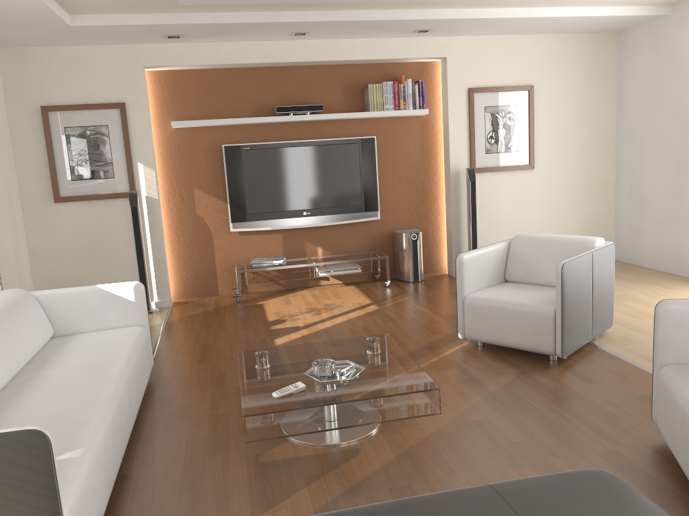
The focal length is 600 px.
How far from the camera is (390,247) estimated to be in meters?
6.60

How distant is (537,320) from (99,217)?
163 inches

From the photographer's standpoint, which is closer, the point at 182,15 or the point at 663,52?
the point at 182,15

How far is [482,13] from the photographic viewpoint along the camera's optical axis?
533cm

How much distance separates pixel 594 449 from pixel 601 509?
1093 mm

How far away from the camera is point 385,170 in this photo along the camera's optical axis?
6448 mm

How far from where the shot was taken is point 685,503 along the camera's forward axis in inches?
88.8

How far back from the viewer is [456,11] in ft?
17.3

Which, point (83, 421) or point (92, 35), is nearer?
point (83, 421)

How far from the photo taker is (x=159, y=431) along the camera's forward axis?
316 centimetres

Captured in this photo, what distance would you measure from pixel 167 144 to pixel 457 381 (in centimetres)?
389

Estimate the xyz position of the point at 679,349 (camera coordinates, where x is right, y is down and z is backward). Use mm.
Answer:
(1476, 405, -2630)

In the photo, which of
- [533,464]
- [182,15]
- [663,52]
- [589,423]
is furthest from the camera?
[663,52]

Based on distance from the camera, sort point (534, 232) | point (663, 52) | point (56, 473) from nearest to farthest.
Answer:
point (56, 473), point (663, 52), point (534, 232)

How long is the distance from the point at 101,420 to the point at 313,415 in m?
0.93

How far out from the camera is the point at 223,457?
2.83 metres

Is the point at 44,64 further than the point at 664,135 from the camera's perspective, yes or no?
No

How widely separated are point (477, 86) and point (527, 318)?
330 centimetres

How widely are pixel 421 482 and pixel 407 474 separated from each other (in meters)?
0.09

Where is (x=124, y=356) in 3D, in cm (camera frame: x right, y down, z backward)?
(-118, 53, -322)

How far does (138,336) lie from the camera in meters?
3.60

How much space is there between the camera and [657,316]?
8.67ft

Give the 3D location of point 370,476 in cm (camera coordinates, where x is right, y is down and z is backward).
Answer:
(11, 95, -259)
